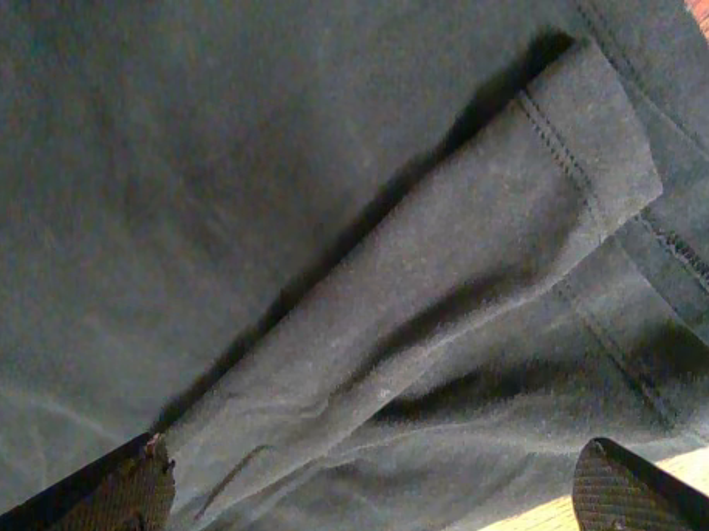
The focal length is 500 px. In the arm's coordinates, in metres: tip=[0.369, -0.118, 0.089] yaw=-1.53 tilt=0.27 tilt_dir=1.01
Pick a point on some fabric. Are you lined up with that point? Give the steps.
Fabric: at (386, 242)
Spot straight below the gripper: (429, 310)
Error right in the picture ≈ -0.016 m
Error up in the picture ≈ 0.024 m
Picture right, in the arm's axes = (cos(yaw), sin(yaw)) = (cos(-1.53), sin(-1.53)) = (0.041, -0.999)
Picture up, in the arm's axes = (-sin(yaw), cos(yaw)) = (0.999, 0.041)
Move = error right · picture right + error up · picture up = -0.016 · (0.041, -0.999) + 0.024 · (0.999, 0.041) = (0.023, 0.017) m
Target = tip + move = (0.369, -0.118) + (0.023, 0.017) = (0.392, -0.101) m
Length of the move = √(0.023² + 0.017²) = 0.029 m
Lined up (within 0.02 m)? 0.029 ≥ 0.02, so no
